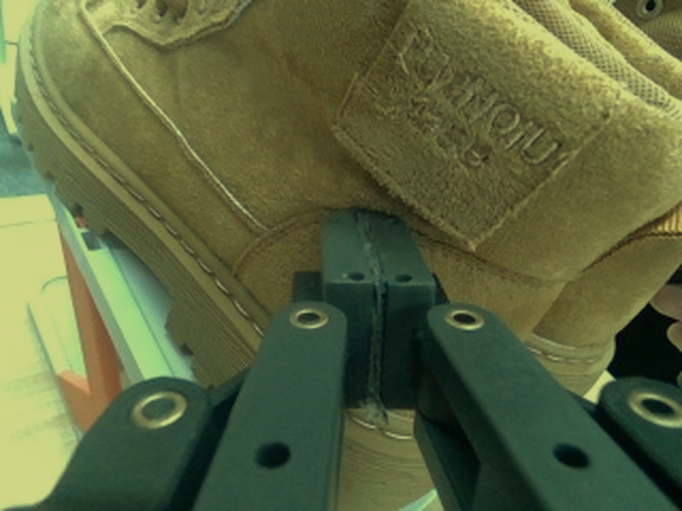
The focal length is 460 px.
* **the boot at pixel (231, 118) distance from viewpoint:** 14.0 centimeters
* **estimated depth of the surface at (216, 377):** 14.8 centimeters
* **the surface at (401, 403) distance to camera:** 9.1 centimeters
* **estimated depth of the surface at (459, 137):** 10.9 centimeters
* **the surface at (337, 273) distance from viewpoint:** 8.7 centimeters
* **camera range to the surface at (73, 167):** 16.7 centimeters
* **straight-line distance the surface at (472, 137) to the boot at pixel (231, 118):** 7.3 centimeters
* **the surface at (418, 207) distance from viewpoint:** 10.5 centimeters
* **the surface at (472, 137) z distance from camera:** 10.8 centimeters
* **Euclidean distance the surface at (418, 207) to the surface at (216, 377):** 8.8 centimeters
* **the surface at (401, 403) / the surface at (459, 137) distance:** 6.2 centimeters
